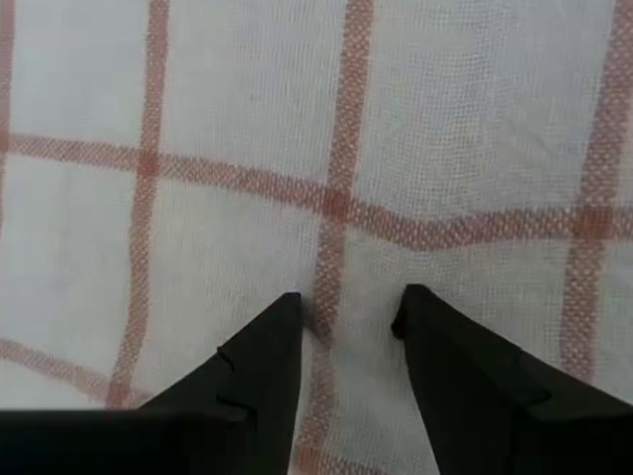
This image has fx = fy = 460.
Question: Estimate depth: the point at (319, 395). Measure in centimetres.
Answer: That's 10.7 centimeters.

Question: Now find how far the point at (89, 329) is from the point at (426, 408). Measure in centimetres.
Answer: They're about 9.2 centimeters apart.

Question: Which of the point at (89, 329) and the point at (449, 164) is the camera farther from?
Answer: The point at (89, 329) is farther.

Question: Which is nearer in depth, the point at (233, 102) or the point at (41, 265)?
Answer: The point at (233, 102) is in front.

